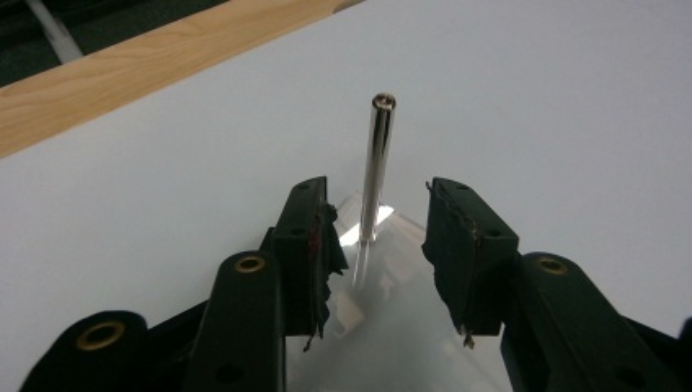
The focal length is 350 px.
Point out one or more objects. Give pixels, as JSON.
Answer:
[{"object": "shiny metal rod", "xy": [376, 164]}]

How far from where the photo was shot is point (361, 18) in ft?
0.762

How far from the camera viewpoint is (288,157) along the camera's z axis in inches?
6.53

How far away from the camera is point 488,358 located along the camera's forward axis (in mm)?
119

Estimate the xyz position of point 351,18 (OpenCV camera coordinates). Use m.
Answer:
(0.005, -0.116, 0.232)

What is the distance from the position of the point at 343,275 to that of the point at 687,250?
0.461 feet

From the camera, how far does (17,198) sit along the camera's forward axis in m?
0.151

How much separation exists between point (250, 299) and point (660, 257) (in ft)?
0.537

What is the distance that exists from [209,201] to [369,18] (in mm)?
162

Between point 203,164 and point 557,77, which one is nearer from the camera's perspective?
point 203,164

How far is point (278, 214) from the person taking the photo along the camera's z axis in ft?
0.487

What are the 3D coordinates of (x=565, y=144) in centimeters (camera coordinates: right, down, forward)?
(11.0, -2.5, 17.4)

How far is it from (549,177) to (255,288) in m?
0.150

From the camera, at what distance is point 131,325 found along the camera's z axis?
0.189 ft

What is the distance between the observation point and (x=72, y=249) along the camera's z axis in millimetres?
139

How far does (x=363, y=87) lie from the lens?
0.637ft

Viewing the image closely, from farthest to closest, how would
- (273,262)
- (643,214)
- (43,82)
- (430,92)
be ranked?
(43,82), (430,92), (643,214), (273,262)

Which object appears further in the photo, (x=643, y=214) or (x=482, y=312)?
(x=643, y=214)
